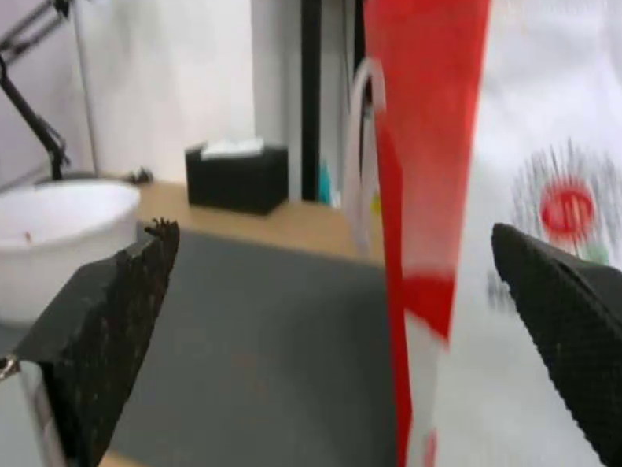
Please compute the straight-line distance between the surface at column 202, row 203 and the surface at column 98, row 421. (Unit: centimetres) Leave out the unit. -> 82
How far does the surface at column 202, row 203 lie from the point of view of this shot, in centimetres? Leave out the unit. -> 87
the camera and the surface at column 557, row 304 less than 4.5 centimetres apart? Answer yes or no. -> no
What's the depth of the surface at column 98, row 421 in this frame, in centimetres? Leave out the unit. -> 8
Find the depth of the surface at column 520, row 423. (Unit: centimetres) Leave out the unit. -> 21
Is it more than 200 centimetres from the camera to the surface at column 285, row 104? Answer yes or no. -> no
